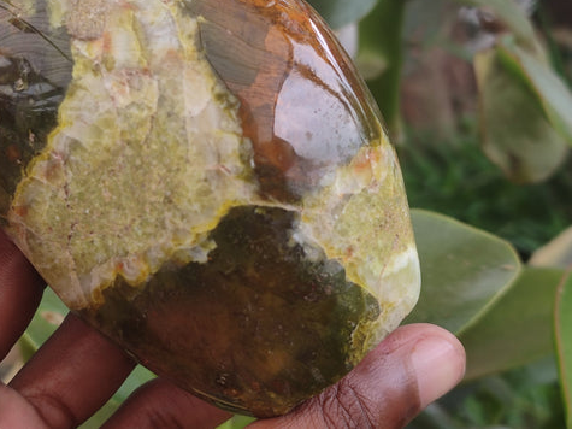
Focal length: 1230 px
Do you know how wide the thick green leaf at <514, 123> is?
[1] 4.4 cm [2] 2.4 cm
1
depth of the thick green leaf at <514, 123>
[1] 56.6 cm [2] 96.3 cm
1
